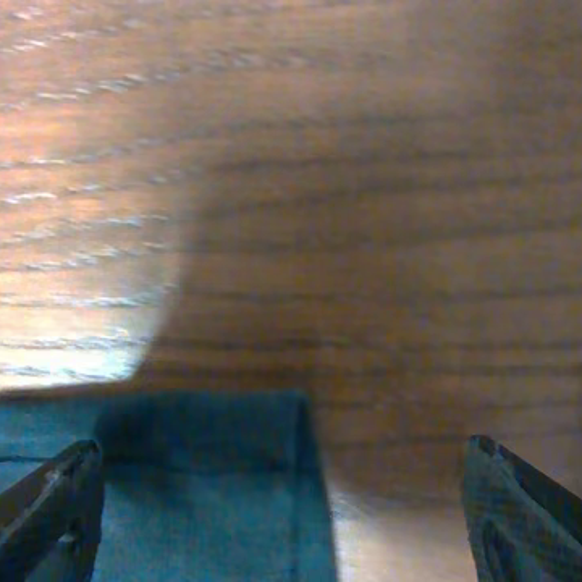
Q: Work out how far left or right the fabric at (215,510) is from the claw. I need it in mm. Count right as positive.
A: -12
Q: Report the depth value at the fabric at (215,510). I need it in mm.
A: 103
